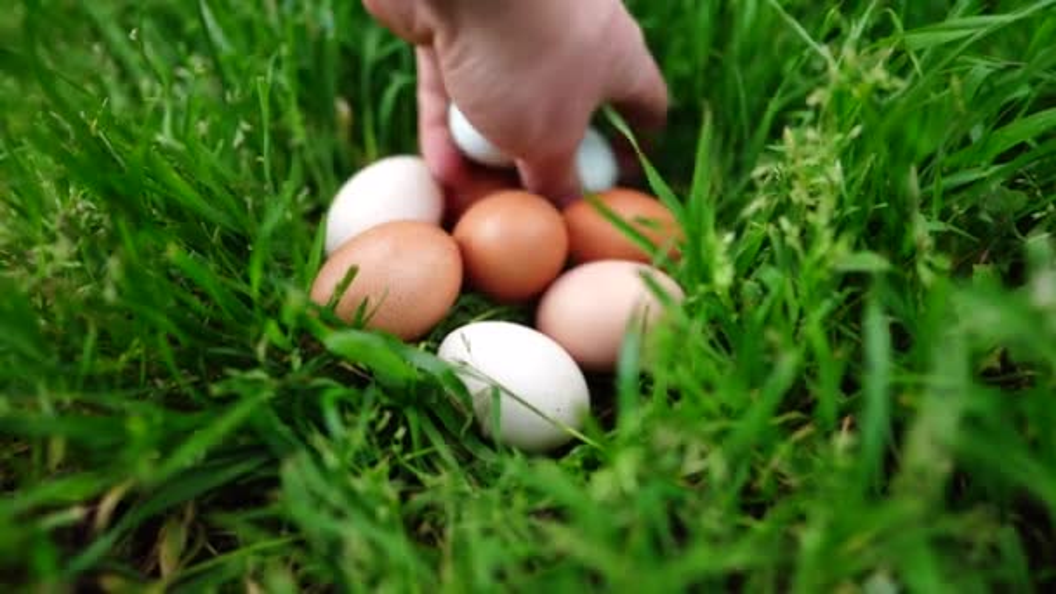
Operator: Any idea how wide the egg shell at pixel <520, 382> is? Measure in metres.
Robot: 0.039 metres
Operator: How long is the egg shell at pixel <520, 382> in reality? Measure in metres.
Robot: 0.056 metres
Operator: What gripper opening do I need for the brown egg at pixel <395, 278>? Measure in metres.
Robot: 0.042 metres
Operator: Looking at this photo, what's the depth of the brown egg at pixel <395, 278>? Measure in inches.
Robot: 19.8 inches
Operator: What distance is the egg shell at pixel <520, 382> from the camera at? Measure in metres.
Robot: 0.492 metres
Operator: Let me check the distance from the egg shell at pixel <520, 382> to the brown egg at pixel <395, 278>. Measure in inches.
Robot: 2.3 inches
